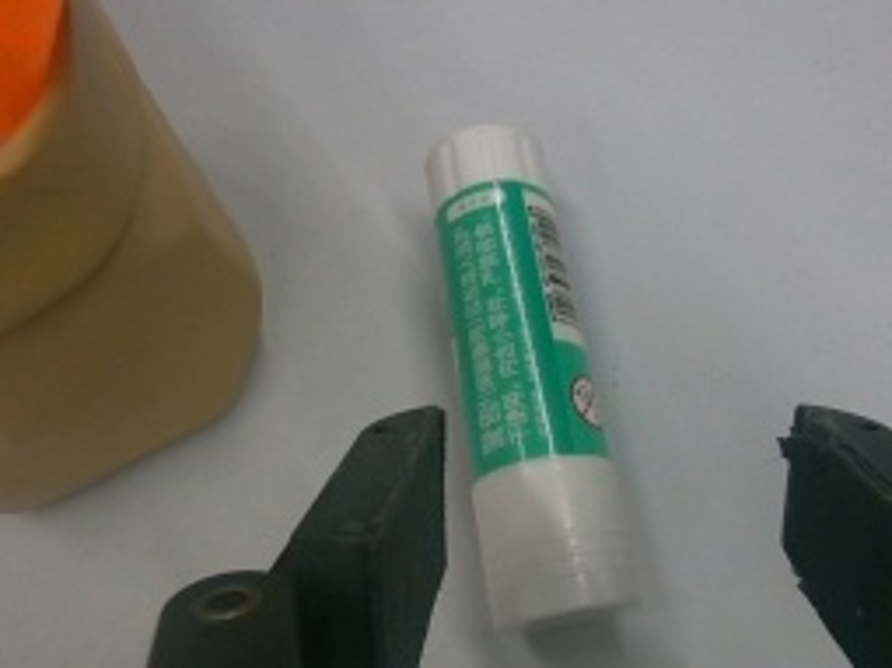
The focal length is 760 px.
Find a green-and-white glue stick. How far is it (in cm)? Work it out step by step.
Position in the image: (526, 368)
Edge pixels: (459, 383), (587, 363)
Size in pixels = sqrt((587 - 459)^2 + (383 - 363)^2) = 130 px
Physical size: about 2.3 cm
Distance = focal length * physical size / size in pixels = 760 * 2.3 / 130 = 13.4 cm
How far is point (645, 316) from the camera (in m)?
0.16
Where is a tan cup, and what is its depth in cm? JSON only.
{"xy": [33, 351], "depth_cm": 10.0}
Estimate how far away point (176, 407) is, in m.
0.14
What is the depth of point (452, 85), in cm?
18.2
